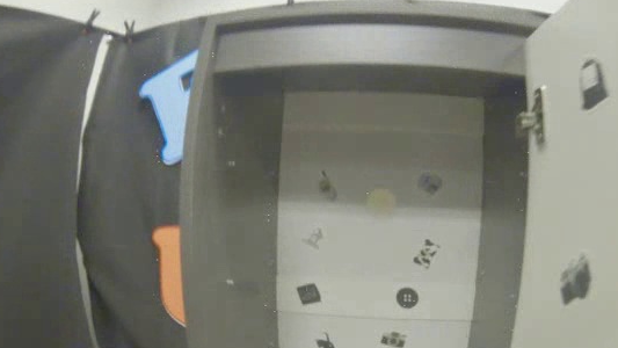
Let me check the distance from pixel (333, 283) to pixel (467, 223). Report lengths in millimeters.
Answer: Just about 259 mm.
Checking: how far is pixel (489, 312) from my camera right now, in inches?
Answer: Roughly 18 in from the viewpoint.
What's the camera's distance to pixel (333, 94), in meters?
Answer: I'd estimate 0.67 m.
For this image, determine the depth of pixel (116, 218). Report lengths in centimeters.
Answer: 92 cm or so.
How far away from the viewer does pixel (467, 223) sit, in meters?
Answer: 0.58 m or so.
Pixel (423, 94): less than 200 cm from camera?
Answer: yep
